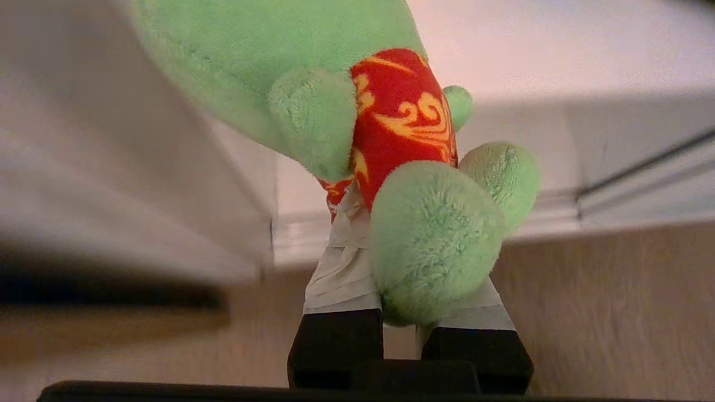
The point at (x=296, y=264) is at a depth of 85.4cm.
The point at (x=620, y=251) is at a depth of 92.7cm.
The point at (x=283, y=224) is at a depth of 81.1cm.
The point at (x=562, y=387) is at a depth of 82.4cm.
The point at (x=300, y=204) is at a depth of 82.1cm.
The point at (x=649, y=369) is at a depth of 84.7cm.
